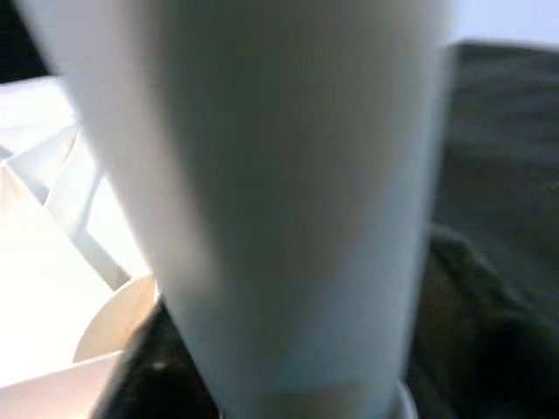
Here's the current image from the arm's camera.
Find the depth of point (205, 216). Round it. It's about 5 centimetres away.
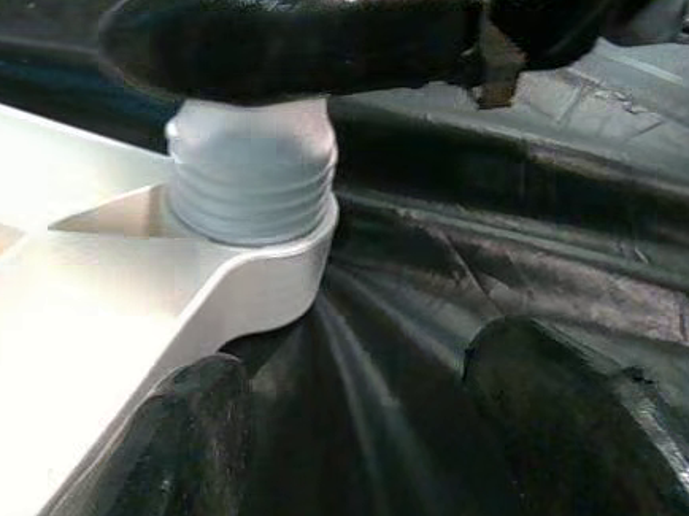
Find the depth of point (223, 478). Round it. It's about 8 centimetres away.
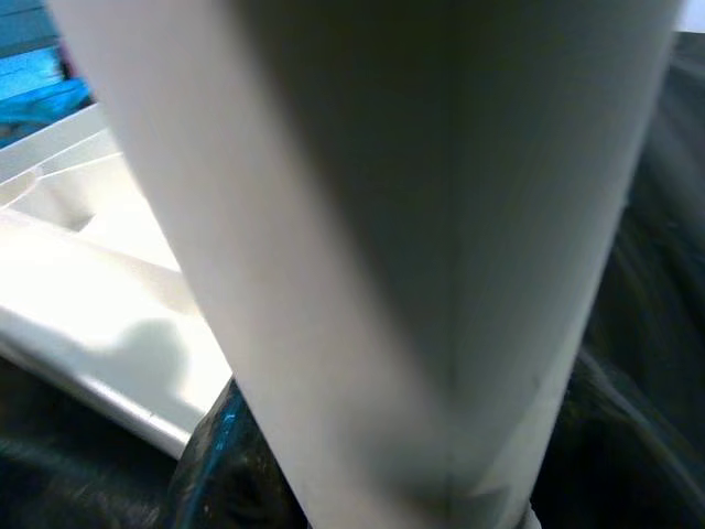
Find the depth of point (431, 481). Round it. It's about 6 centimetres away.
